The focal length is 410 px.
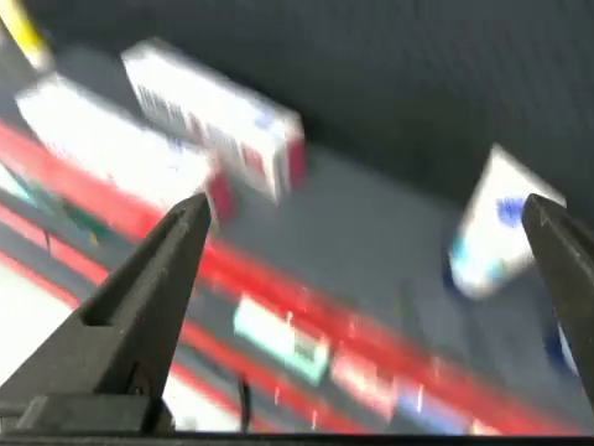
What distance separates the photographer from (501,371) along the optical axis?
0.290m

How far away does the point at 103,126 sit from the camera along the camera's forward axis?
1.165 ft

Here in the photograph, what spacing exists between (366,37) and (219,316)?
52.4cm

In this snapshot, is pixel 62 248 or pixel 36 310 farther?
pixel 36 310

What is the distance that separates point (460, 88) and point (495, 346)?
12.06 inches

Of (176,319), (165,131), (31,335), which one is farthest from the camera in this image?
(31,335)

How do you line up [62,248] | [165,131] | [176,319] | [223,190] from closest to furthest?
[176,319]
[223,190]
[165,131]
[62,248]

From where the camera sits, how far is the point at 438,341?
0.305 meters

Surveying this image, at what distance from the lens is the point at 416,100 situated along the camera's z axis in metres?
0.475

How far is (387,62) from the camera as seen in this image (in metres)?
0.494

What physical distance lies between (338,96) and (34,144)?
1.060 ft

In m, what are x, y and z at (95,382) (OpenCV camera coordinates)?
(-0.032, 0.026, 0.070)

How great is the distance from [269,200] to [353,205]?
78 mm

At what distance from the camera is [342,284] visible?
1.093 feet

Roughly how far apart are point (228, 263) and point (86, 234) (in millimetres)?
624

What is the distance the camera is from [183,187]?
0.320m

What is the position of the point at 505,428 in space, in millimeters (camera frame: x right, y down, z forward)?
(153, 150, 292)

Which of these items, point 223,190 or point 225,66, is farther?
point 225,66

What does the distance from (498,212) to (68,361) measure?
9.93 inches

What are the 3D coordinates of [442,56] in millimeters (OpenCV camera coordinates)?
(167, -190, 462)

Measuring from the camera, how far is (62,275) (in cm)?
124.0

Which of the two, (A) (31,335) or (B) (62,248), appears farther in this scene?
(A) (31,335)

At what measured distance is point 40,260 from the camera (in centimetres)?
127.0
